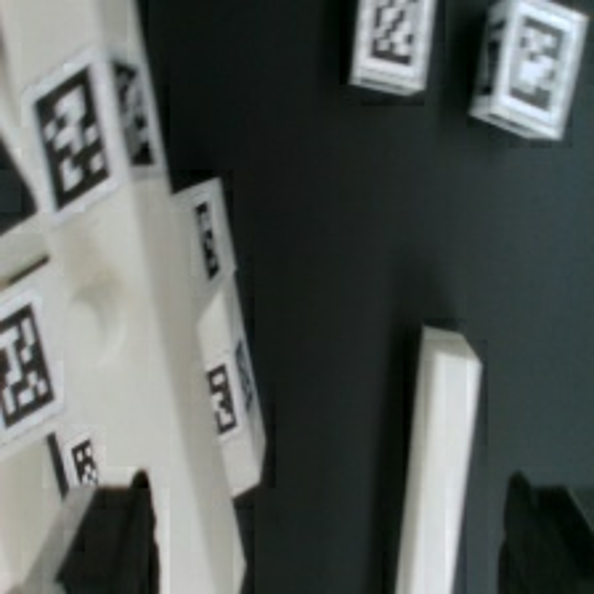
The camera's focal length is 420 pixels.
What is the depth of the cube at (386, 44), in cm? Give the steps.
Real size ≈ 3.2 cm
Edges: (357, 41), (428, 49)
Size in pixels = √((428 - 357)² + (49 - 41)²) = 71 px
Depth = focal length × real size / size in pixels = 420 × 3.2 / 71 = 18.9 cm
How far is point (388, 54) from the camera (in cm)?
19.0
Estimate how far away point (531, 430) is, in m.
0.237
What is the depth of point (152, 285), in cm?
13.7
